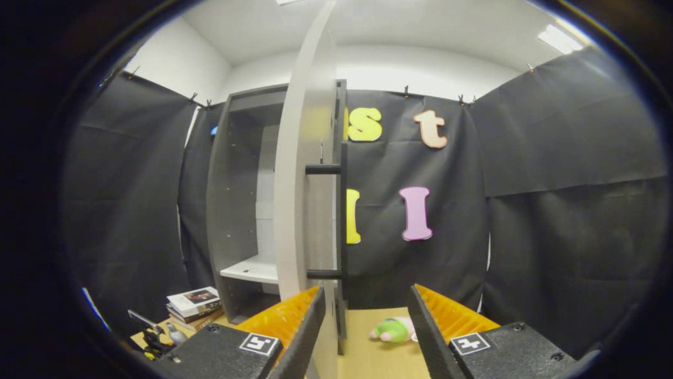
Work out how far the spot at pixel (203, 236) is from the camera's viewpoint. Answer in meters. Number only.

0.910

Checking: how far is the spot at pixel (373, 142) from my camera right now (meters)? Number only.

1.074

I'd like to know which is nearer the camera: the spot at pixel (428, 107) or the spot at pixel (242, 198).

spot at pixel (242, 198)

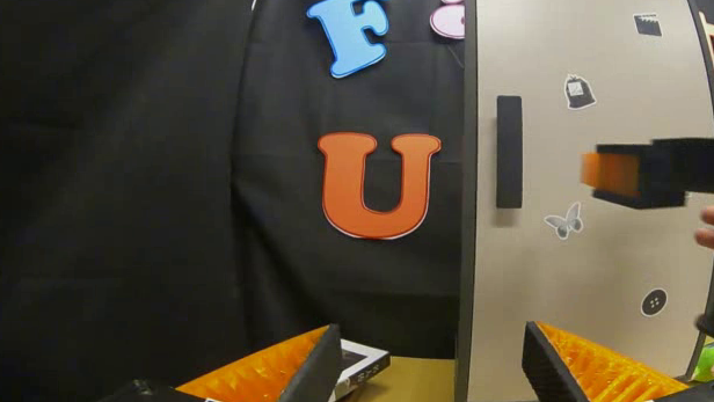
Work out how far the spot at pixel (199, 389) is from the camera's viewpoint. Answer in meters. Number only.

0.100

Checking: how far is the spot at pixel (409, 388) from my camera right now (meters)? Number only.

0.655

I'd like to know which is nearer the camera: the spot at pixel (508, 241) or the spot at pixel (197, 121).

spot at pixel (508, 241)

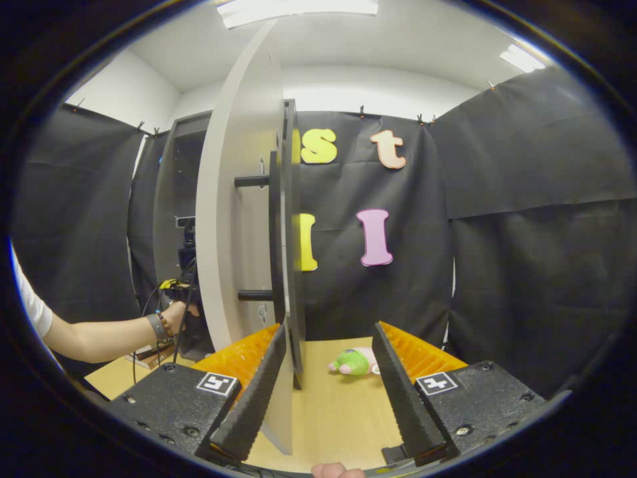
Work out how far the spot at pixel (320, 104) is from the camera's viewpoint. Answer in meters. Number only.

1.093

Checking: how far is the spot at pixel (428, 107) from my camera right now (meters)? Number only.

1.084

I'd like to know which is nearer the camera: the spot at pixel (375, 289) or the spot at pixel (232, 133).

spot at pixel (232, 133)

